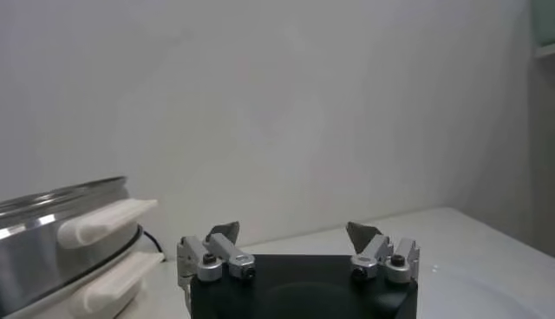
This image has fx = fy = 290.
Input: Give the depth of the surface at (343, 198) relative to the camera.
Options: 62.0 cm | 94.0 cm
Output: 62.0 cm
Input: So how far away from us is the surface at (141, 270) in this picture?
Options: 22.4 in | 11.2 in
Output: 11.2 in
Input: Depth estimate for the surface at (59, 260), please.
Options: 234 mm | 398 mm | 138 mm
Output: 234 mm
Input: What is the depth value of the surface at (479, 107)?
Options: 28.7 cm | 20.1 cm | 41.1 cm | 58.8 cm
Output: 58.8 cm
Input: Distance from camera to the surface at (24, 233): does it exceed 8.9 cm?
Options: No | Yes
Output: Yes
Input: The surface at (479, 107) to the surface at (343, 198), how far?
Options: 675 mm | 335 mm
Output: 335 mm
